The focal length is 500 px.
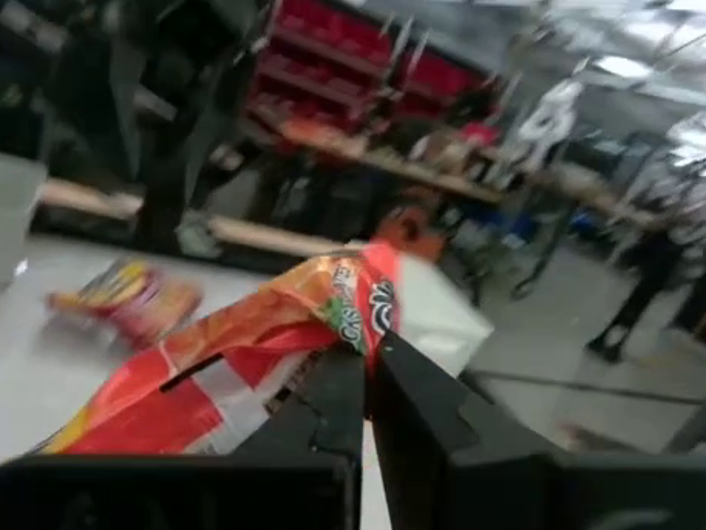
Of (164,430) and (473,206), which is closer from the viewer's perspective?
(164,430)

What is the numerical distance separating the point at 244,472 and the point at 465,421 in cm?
4.0

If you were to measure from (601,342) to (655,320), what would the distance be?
1172mm

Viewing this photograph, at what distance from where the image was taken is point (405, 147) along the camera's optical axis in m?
3.682

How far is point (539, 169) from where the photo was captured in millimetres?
3632

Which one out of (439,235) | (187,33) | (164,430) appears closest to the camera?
(164,430)

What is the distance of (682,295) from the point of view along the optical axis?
172.34 inches

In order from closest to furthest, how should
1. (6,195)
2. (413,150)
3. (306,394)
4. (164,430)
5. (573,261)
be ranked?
(306,394) < (164,430) < (6,195) < (413,150) < (573,261)

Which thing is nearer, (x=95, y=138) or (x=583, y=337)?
(x=95, y=138)

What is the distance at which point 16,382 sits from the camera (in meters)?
0.350

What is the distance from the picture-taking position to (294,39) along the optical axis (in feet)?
13.399

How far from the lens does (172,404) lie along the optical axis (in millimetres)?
101

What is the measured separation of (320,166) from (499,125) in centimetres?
220.5

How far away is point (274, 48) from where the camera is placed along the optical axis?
13.467 feet

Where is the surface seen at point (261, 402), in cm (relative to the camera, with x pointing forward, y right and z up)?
(10.1, -1.9, -2.8)

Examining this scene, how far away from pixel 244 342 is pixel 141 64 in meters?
0.234

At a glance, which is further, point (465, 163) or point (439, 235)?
point (465, 163)

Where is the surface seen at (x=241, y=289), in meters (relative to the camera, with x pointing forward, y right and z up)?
(0.622, -0.142, -0.031)

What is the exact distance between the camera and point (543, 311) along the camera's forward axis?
402.4 cm

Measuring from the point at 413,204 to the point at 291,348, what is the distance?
318.0 cm

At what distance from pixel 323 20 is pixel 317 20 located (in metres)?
0.053

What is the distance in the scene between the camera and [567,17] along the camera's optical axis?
4.768 m

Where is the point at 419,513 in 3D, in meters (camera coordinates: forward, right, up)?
(0.068, 0.009, -0.034)
